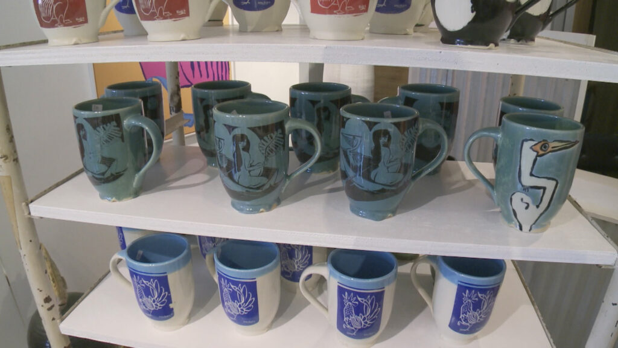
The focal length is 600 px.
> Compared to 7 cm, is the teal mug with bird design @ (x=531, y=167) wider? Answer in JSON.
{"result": true}
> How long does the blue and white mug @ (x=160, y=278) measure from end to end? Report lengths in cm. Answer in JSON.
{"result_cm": 11.1}
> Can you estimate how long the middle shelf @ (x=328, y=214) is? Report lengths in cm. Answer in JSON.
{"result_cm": 60.8}
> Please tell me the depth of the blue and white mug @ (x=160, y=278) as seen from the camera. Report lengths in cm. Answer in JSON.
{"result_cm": 66.3}
